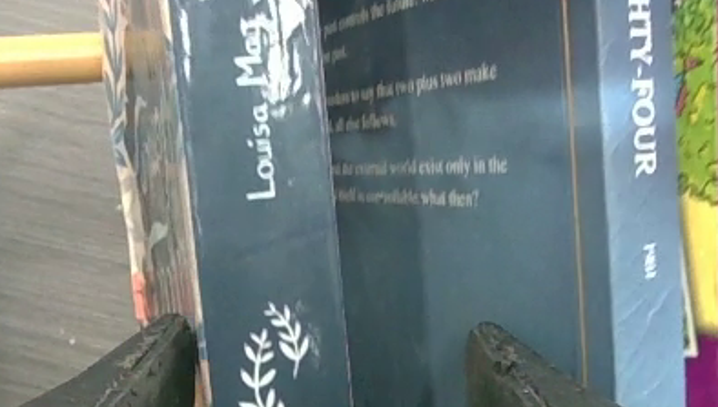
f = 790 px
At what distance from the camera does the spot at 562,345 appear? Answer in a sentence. The camera is 127 mm from the spot at 562,345.
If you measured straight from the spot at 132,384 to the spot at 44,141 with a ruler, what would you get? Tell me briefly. Approximately 300 mm.
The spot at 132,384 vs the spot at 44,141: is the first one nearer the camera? Yes
